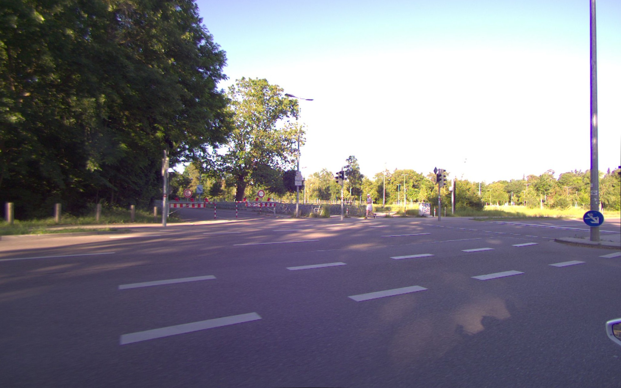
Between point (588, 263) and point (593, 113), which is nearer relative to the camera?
point (588, 263)

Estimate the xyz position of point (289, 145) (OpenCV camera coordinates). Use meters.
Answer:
(-4.78, -10.04, 65.68)

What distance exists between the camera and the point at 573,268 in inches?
282

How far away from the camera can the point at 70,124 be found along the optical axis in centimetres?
1375

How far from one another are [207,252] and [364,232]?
7.07 m

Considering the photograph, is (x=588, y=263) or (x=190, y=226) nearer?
(x=588, y=263)

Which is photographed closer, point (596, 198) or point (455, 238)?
point (455, 238)

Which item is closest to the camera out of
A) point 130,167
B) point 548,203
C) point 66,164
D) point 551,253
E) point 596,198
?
point 551,253

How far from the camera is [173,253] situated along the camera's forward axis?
755 centimetres

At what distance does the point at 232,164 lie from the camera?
209 ft

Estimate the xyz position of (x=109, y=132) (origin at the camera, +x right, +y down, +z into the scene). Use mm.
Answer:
(-10610, -3185, 16593)

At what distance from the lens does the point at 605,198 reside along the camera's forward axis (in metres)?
52.8

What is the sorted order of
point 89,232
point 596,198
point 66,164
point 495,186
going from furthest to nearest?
point 495,186 > point 596,198 > point 66,164 > point 89,232

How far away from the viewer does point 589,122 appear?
38.5 feet

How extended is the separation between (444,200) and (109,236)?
1339 inches

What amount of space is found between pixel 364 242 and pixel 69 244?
8287mm

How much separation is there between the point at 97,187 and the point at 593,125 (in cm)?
2566

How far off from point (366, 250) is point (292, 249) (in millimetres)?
2033

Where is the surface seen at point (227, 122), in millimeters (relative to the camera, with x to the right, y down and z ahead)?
(-6850, -5699, 25650)

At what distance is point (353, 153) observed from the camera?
3629 cm

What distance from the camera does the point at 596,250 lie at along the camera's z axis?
9846 mm

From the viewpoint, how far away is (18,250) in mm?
7402

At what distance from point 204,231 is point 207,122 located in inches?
541
